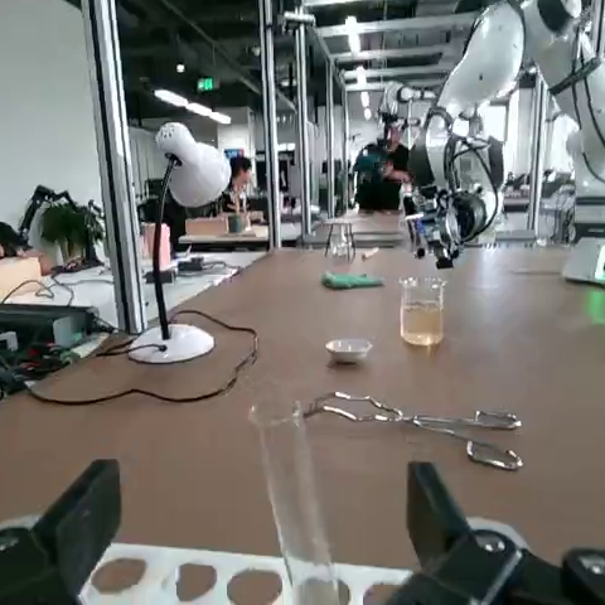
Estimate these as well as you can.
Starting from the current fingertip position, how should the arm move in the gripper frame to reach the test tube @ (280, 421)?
right by 3 mm; up by 6 mm; forward by 25 mm
